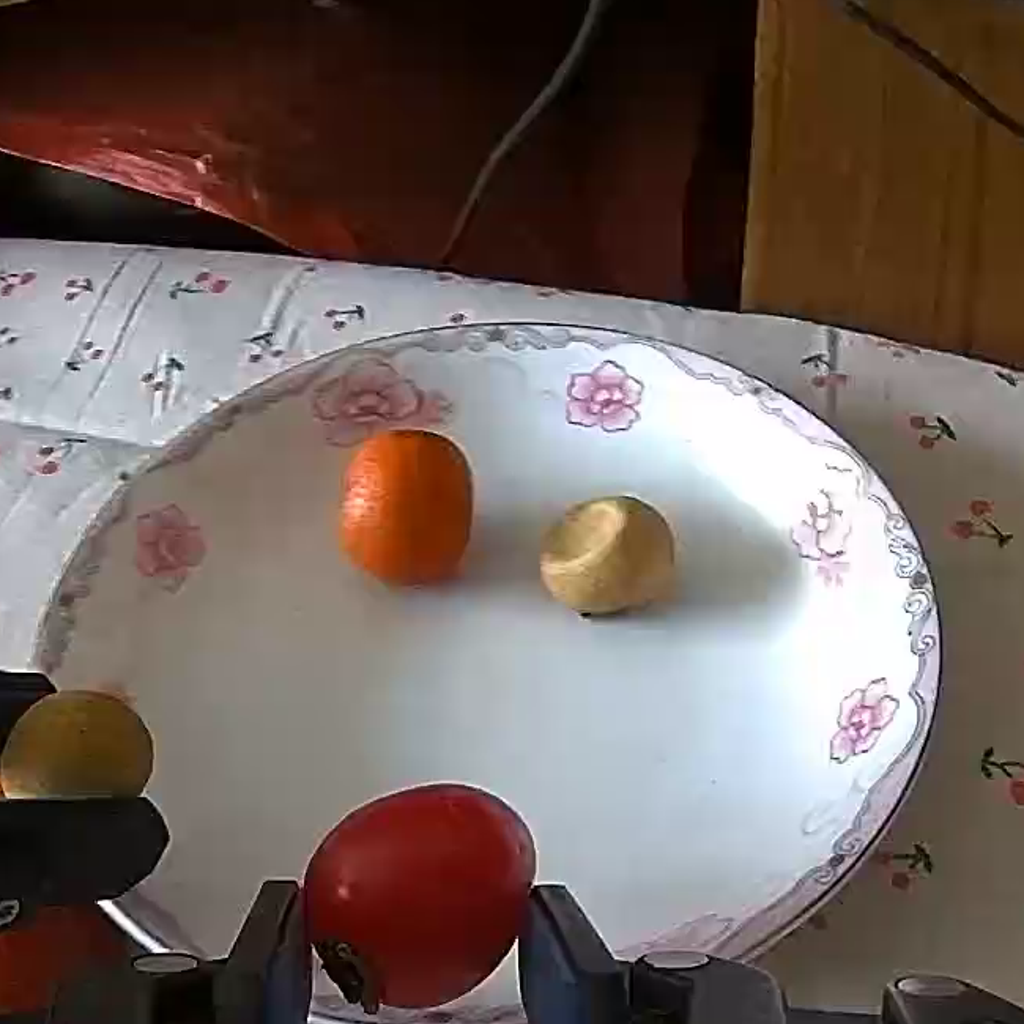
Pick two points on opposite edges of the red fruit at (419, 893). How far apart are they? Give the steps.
True size: about 2.7 cm
Edge pixels: (416, 787), (423, 1009)
Size in the image = sqrt((423 - 416)^2 + (1009 - 787)^2) = 222 px
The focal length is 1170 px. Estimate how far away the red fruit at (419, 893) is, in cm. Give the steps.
Depth = focal length * true size / size in the image = 1170 * 2.7 / 222 = 14.2 cm
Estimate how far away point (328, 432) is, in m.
0.287
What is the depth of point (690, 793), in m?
0.223
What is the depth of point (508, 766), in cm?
23.5
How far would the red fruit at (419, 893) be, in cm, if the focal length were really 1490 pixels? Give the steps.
Depth = focal length * true size / size in the image = 1490 * 2.7 / 222 = 18.1 cm
